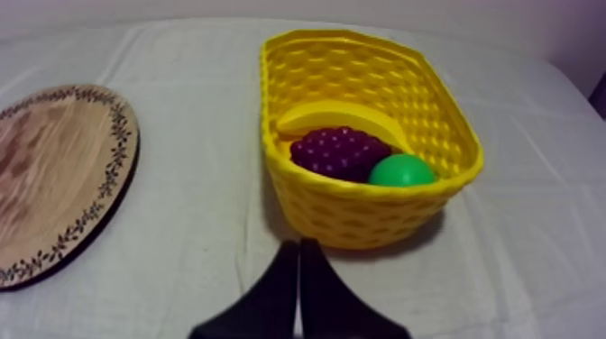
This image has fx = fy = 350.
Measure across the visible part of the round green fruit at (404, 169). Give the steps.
Actual size: about 5.7 cm
Edges: (372, 169), (432, 169)
Apparent size = 432 - 372 = 60 px
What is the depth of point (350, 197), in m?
0.222
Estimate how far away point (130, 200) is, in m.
0.314
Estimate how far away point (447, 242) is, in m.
0.323
